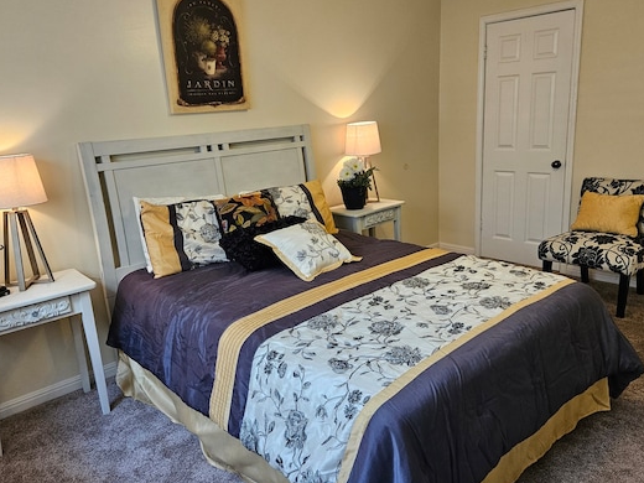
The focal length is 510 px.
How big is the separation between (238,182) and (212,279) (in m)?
0.93

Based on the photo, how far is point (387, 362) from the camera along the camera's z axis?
5.49 ft

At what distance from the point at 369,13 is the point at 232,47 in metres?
1.34

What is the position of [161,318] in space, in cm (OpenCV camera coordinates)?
(-75, 36, 236)

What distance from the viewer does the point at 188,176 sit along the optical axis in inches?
120

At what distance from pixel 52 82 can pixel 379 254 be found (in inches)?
76.0

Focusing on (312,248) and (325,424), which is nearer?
(325,424)

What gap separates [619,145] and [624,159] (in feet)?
0.35

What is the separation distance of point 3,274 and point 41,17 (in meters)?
1.29

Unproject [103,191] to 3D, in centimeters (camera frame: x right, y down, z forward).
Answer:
(-120, -28, 277)

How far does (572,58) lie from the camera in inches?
150

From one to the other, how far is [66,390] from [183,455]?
0.97 m

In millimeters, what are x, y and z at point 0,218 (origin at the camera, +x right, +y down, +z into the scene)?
(-1585, -114, 2494)

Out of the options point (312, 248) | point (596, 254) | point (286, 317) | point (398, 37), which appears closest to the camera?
point (286, 317)

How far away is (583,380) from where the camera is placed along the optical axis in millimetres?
2094

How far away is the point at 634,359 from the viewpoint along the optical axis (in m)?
2.29

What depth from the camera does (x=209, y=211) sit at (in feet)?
9.26

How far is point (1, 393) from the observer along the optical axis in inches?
103

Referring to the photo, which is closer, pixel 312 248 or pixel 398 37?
pixel 312 248

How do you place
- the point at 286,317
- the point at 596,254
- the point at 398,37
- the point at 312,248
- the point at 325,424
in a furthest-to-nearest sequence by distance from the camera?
the point at 398,37
the point at 596,254
the point at 312,248
the point at 286,317
the point at 325,424

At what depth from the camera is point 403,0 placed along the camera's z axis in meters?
4.16

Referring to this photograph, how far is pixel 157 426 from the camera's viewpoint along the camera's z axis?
2.48m

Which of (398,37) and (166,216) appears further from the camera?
(398,37)
